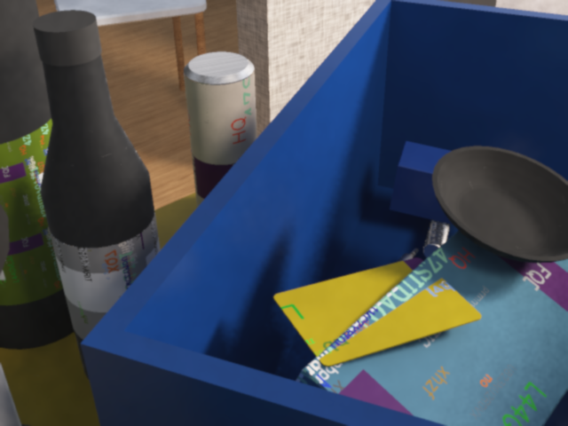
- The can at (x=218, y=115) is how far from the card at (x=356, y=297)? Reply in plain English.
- Approximately 24 centimetres.
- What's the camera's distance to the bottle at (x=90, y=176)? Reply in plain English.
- About 38 centimetres from the camera.
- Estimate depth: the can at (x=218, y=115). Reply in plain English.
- About 54 centimetres from the camera.
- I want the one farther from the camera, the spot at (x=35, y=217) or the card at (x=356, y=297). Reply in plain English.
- The spot at (x=35, y=217) is more distant.
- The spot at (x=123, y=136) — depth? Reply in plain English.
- Its depth is about 39 centimetres.
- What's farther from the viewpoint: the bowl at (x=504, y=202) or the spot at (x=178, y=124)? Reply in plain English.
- The spot at (x=178, y=124) is more distant.
